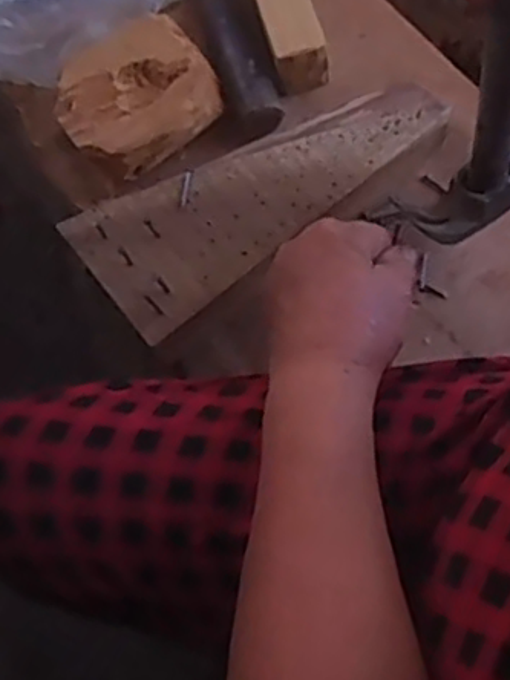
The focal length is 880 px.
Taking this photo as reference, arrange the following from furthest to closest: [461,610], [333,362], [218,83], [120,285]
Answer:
1. [218,83]
2. [120,285]
3. [333,362]
4. [461,610]

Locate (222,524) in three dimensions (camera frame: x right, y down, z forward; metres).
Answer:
(-0.014, 0.080, 0.397)

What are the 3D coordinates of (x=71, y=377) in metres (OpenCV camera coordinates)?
(-0.189, 0.036, 0.924)

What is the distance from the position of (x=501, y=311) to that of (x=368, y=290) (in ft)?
0.587

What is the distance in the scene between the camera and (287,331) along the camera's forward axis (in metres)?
0.407

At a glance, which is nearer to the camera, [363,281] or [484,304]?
[363,281]

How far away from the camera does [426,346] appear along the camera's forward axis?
21.46 inches

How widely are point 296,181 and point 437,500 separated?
0.242 meters

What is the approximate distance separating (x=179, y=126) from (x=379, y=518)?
0.320 metres

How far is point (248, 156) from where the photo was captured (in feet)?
1.823

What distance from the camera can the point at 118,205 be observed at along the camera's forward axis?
1.824 feet

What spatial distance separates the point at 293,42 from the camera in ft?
1.870

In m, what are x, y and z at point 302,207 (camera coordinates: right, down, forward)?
(0.029, -0.082, 0.534)

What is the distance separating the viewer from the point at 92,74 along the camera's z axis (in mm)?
582

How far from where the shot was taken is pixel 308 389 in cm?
37.2

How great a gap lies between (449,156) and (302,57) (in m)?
0.119

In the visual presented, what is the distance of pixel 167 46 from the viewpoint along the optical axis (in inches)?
22.79

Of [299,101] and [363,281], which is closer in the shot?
[363,281]

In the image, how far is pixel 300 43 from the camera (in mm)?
568

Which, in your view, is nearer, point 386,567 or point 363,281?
point 386,567

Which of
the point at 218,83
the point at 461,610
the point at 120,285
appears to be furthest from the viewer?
the point at 218,83

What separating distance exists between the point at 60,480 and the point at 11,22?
32.4cm

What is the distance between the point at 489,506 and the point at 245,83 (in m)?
0.366
